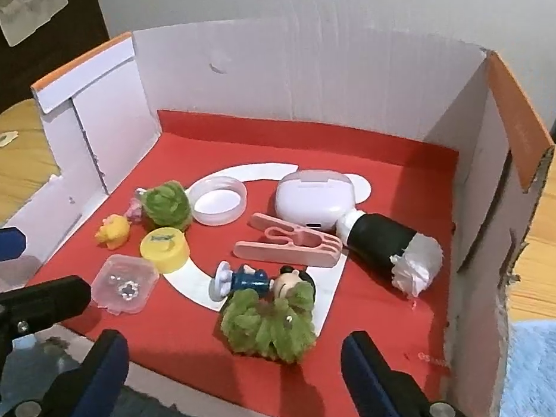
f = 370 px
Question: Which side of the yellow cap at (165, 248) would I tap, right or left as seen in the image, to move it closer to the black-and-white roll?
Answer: left

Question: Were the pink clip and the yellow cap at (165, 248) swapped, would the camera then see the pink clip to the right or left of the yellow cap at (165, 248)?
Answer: left

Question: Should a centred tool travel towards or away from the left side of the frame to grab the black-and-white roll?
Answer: away from

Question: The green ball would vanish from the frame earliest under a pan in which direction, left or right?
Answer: right

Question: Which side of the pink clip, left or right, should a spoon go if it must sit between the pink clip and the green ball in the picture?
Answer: left

